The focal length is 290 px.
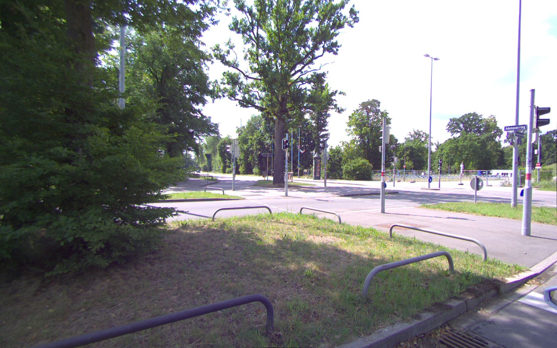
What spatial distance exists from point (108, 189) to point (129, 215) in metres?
0.42

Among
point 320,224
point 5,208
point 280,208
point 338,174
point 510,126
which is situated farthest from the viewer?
point 338,174

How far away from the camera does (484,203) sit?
1214 centimetres

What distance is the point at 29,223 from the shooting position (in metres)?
3.13

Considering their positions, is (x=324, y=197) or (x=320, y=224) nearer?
(x=320, y=224)

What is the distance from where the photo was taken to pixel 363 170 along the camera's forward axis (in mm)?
54770

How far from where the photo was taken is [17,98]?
3.58 metres

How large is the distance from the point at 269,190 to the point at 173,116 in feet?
52.4

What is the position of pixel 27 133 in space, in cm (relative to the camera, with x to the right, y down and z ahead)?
(-311, -50, 351)

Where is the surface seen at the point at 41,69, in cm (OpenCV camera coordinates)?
(-281, -120, 336)

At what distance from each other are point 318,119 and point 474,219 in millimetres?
61901

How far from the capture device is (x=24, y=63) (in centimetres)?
327

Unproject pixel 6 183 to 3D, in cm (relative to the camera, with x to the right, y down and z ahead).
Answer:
(-283, 7, 295)

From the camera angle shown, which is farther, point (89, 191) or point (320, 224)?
point (320, 224)

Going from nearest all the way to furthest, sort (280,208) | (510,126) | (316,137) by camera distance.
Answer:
(280,208), (510,126), (316,137)

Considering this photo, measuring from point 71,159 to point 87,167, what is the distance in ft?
0.68

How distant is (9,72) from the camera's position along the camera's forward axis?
3.63 m

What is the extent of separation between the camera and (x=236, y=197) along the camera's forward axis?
45.3ft

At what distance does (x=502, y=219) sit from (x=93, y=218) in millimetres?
10755

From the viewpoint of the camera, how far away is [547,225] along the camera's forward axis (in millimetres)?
8224

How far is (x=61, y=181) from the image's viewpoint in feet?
11.7

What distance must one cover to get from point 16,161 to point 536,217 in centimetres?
1279

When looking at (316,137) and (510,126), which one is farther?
(316,137)
